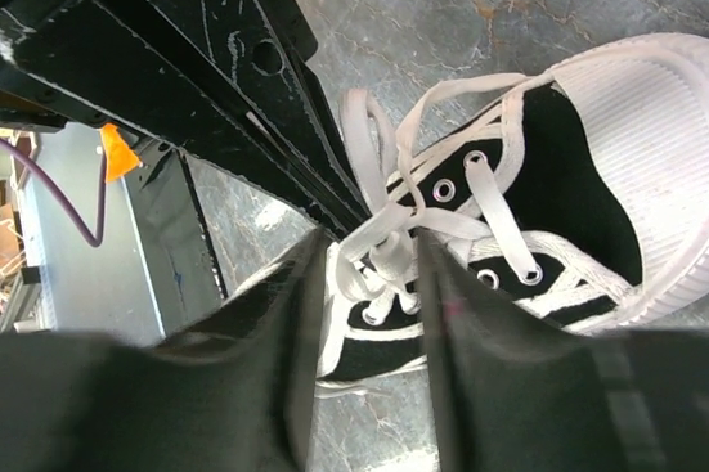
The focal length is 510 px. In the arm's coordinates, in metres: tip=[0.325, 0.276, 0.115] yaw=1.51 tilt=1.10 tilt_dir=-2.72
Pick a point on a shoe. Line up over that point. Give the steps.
Shoe: pixel (622, 180)
Where the gripper would land: (456, 232)
Error right in the image: about 0.052 m
Error up in the image: about 0.018 m
Image right, in the arm's axes = (cos(yaw), sin(yaw)) = (cos(1.51), sin(1.51)) = (0.061, 0.998)
Image up, in the arm's axes = (-sin(yaw), cos(yaw)) = (-0.998, 0.061)
Move = error right * image right + error up * image up = 0.052 * (0.061, 0.998) + 0.018 * (-0.998, 0.061) = (-0.015, 0.053) m
New position = tip + move = (0.325, 0.276) + (-0.015, 0.053) = (0.310, 0.329) m
Distance to move = sqrt((-0.015)^2 + 0.053^2) = 0.055 m
Already lined up (within 0.02 m)? 0.055 >= 0.02, so no
